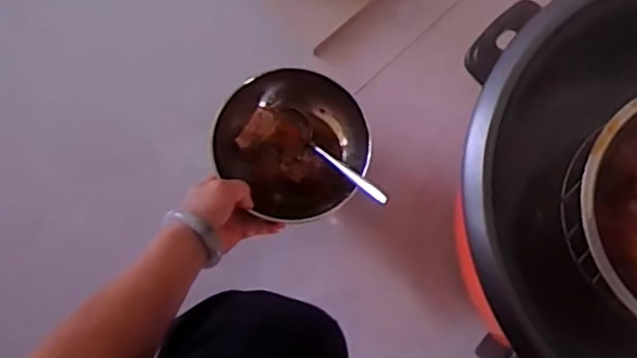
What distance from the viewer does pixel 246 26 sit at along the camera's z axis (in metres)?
0.859

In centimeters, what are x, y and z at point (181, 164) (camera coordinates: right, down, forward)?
(-20.4, -2.2, 92.3)

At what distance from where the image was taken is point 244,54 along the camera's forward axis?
876mm

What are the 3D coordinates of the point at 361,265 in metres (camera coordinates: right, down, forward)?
(0.051, 0.102, 0.734)

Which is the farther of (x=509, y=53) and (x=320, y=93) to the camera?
(x=320, y=93)

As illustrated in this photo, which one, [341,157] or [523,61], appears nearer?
[523,61]

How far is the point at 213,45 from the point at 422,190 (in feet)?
1.154

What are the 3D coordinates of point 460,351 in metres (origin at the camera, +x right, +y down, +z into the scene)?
(0.170, 0.207, 0.742)

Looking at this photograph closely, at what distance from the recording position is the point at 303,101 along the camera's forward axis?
2.266 ft

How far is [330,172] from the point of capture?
0.680m

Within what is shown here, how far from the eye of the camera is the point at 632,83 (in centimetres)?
61.0

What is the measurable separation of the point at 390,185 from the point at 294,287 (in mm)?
162

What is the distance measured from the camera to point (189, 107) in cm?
87.1

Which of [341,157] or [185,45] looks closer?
[341,157]

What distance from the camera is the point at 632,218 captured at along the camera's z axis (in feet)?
1.760

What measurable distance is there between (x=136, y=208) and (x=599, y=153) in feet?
2.160

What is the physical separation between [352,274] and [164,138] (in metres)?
0.355

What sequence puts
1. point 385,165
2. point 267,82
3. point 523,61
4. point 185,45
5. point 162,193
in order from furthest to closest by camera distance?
point 162,193 → point 185,45 → point 385,165 → point 267,82 → point 523,61

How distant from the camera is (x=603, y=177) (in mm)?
552

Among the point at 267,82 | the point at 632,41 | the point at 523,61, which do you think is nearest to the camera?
the point at 523,61

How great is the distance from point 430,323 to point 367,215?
0.154 metres

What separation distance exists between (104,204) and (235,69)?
0.290 meters

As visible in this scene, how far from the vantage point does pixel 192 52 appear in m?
0.842
